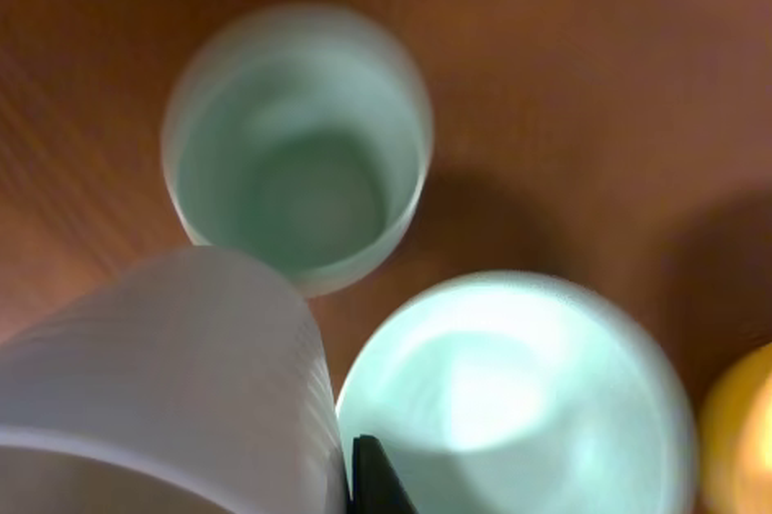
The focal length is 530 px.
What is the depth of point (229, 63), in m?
0.252
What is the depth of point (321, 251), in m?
0.242
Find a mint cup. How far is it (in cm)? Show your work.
Position in the image: (298, 133)
Opposite edges: (179, 84), (420, 195)
Apparent size = √((420 − 179)² + (195 − 84)²) = 265 px
Actual size ≈ 12.6 cm
Distance from the camera = focal length × actual size ÷ apparent size = 530 × 12.6 ÷ 265 = 25.2 cm
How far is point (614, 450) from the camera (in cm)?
22.0
